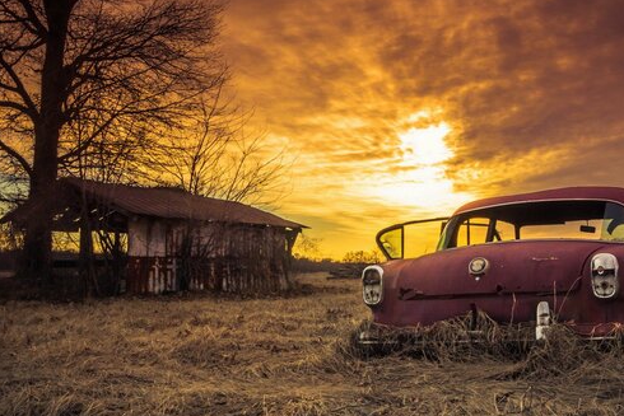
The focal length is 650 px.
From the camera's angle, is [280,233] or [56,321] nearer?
[56,321]

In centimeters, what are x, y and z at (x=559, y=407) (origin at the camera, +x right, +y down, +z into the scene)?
(129, 104, 336)

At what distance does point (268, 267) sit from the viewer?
68.4 ft

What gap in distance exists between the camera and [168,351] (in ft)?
21.2

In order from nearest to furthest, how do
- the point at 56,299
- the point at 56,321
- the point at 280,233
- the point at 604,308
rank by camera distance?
1. the point at 604,308
2. the point at 56,321
3. the point at 56,299
4. the point at 280,233

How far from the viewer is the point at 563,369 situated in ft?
14.7

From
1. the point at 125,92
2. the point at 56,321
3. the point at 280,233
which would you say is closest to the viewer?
the point at 56,321

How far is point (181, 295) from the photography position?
699 inches

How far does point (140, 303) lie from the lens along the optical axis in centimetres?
1454

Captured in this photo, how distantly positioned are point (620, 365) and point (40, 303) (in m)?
12.9

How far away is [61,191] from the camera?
1704cm

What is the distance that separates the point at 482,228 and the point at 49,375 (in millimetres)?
4239

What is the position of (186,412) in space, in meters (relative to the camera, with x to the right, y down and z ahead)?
(-0.77, 1.25, 3.96)

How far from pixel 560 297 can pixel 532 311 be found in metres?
0.24

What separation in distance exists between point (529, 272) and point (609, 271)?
1.89 feet

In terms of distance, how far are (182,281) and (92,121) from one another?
5.26 metres

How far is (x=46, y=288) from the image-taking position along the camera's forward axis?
16.2m

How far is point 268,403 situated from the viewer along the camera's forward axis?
389 centimetres

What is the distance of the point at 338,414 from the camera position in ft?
11.9

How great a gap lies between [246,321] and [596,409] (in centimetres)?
717

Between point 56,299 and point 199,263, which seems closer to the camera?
point 56,299

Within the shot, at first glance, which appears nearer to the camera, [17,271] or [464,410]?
[464,410]

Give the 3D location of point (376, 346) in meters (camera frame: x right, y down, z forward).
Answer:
(0.56, 1.21, 5.63)
